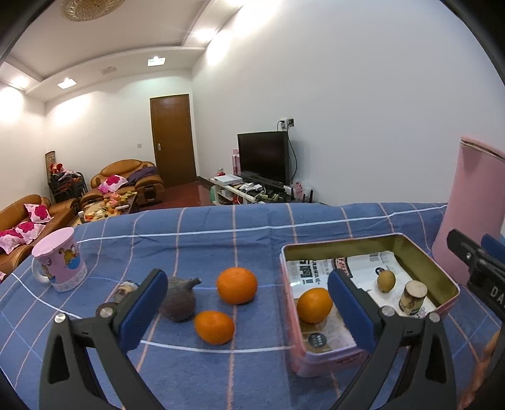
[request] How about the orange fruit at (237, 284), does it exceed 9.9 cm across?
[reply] No.
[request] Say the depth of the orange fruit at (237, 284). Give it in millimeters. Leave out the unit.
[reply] 201
